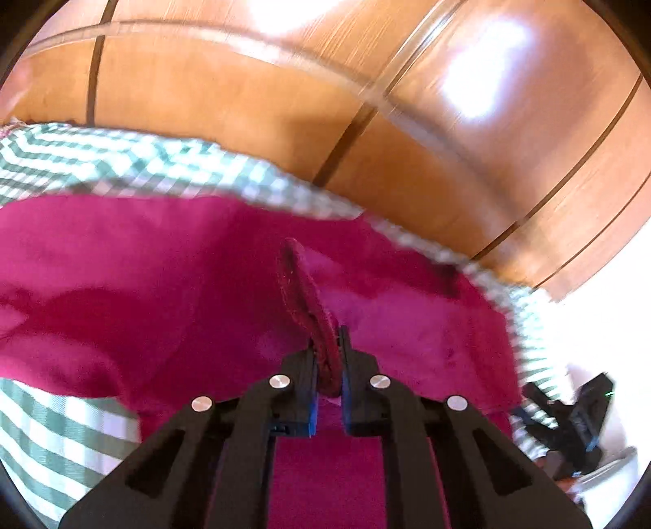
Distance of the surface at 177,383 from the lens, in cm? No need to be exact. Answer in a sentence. The camera is separated from the surface at 177,383 by 10 centimetres.
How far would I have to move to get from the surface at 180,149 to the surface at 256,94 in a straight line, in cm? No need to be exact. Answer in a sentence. The distance from the surface at 180,149 to the surface at 256,94 is 12 centimetres.
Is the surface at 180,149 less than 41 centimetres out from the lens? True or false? true
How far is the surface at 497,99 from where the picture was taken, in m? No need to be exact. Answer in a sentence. Along the camera's viewing axis, the surface at 497,99 is 0.23 metres out.
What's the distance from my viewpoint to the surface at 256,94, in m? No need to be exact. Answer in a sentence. The distance from the camera to the surface at 256,94 is 0.25 metres.
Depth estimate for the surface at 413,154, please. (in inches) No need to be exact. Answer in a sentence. Looking through the camera, the surface at 413,154 is about 13 inches away.
